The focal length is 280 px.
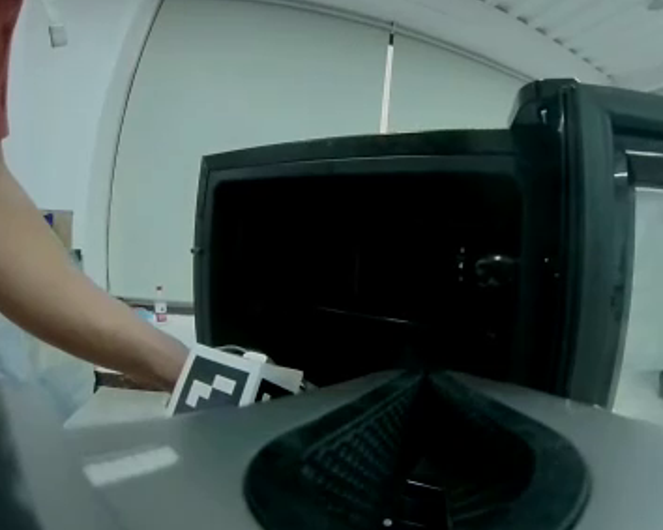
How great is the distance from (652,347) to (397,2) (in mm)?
2352

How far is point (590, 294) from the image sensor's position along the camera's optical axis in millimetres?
80

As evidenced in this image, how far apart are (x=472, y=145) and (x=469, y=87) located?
2.359 m

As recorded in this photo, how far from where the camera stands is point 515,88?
6.131 feet

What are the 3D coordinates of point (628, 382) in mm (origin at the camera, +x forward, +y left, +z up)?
(94, -152, -73)

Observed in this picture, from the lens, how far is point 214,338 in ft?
1.120

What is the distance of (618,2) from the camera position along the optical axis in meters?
0.818

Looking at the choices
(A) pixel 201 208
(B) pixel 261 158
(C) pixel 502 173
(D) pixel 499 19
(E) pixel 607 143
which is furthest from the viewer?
(D) pixel 499 19

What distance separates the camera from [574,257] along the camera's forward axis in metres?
0.084

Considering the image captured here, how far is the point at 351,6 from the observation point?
1597 millimetres

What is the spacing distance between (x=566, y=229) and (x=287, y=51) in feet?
7.074

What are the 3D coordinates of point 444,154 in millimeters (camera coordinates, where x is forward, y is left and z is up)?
(176, -76, 78)

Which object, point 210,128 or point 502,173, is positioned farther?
point 210,128

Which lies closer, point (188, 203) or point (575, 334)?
point (575, 334)

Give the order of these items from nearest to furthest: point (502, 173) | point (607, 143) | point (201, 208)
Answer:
point (607, 143) < point (502, 173) < point (201, 208)

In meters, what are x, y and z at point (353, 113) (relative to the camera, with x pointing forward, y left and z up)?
(1.784, -0.100, 1.025)

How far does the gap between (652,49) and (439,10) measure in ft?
6.972

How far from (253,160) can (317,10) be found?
214.0 cm

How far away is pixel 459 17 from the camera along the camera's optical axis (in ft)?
4.828

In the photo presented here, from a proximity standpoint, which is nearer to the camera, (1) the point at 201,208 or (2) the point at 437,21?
(1) the point at 201,208

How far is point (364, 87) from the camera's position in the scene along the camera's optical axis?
176.0cm

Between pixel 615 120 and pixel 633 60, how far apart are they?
345.1 cm

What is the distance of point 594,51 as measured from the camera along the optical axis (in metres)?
1.412
